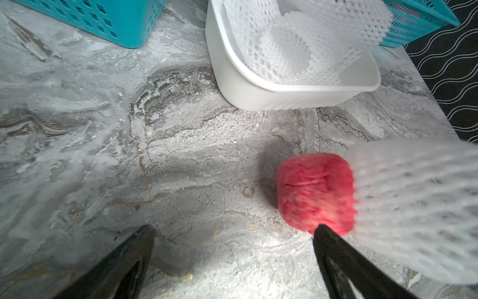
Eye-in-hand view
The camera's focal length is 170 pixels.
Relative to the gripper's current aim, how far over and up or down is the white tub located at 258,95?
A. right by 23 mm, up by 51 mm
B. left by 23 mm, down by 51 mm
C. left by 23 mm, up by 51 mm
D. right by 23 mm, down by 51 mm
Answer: A
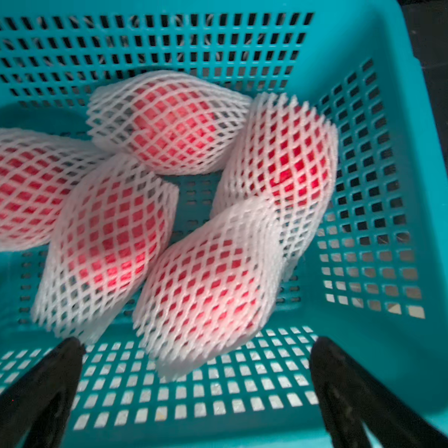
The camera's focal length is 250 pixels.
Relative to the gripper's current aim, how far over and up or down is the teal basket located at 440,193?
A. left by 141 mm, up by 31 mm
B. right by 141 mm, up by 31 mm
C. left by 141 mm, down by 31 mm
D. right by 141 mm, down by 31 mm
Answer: B
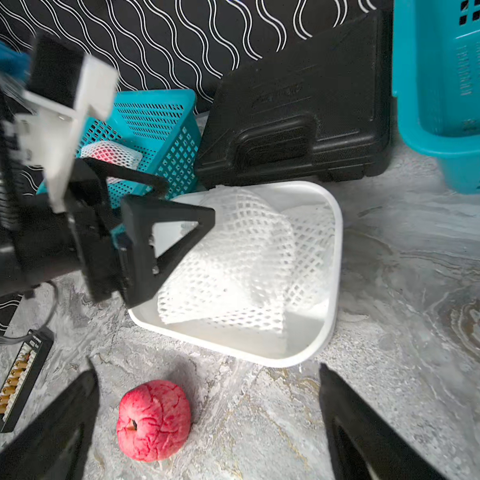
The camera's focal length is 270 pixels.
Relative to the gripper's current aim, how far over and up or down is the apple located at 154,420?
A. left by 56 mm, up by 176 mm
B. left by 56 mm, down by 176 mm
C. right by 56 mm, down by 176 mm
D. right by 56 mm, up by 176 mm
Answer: B
